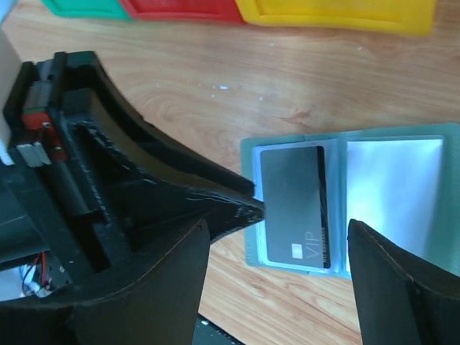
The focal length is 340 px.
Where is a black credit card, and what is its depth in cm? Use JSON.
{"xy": [291, 166], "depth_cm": 24.6}
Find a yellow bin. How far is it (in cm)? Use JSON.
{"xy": [400, 16], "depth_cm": 17.4}
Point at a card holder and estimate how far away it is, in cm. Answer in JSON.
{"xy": [393, 167], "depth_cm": 21.0}
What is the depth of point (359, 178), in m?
0.22
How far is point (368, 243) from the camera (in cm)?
11.2
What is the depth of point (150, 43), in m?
0.32
